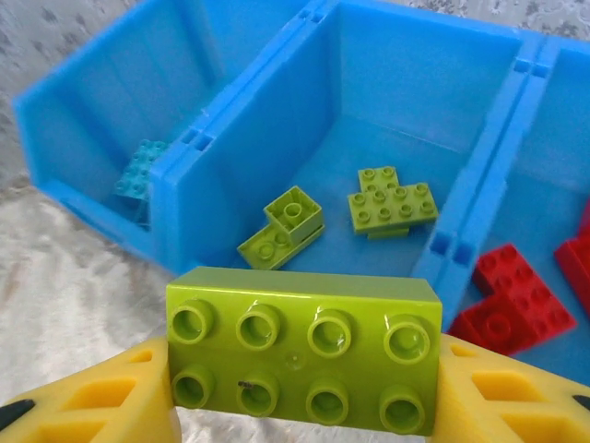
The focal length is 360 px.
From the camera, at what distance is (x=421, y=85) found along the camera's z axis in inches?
11.31

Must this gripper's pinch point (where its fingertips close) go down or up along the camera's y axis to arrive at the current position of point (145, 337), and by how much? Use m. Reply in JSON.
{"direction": "down", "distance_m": 0.053}

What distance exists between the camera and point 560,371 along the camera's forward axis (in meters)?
0.228

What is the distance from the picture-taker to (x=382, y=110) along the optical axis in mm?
330

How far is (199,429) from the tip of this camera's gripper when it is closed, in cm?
18.8

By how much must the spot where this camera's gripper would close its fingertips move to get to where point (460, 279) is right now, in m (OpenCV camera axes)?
(0.070, -0.011, 0.061)

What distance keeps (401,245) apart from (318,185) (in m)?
0.089

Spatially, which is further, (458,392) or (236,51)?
(236,51)

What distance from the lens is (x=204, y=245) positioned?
24.5 cm

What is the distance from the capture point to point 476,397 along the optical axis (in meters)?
0.062

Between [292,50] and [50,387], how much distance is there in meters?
0.238

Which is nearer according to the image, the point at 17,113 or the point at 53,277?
the point at 17,113

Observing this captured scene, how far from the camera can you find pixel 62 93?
0.273 meters

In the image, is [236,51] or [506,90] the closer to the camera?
[506,90]

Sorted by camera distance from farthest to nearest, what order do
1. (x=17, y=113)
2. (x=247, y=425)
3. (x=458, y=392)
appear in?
(x=17, y=113) → (x=247, y=425) → (x=458, y=392)

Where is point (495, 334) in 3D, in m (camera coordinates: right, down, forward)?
(0.115, 0.065, 0.207)

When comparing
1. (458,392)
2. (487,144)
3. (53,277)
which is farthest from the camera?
(53,277)

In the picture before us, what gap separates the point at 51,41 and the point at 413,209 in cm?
43.3

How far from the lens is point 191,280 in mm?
89

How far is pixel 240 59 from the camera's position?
0.376 meters

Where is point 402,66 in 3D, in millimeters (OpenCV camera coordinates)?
(84, -123, 285)

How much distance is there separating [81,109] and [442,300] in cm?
30.1

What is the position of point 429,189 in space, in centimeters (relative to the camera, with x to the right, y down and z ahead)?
(10.3, -2.5, 27.8)

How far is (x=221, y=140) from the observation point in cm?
21.8

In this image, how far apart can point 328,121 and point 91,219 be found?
21.9 centimetres

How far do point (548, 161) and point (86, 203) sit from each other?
358mm

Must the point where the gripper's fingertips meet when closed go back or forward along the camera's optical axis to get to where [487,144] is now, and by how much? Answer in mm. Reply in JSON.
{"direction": "forward", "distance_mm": 95}
